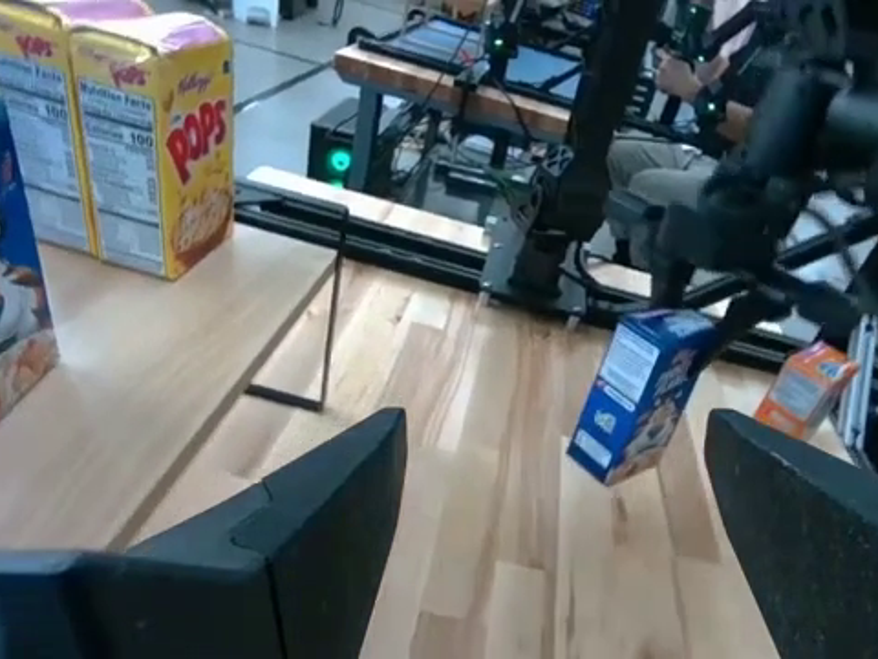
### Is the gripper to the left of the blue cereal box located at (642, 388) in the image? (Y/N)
Y.

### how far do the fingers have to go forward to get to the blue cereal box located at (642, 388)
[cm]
Roughly 26.6 cm.

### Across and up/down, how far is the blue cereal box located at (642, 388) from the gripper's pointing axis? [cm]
Right by 7.8 cm, down by 11.5 cm.

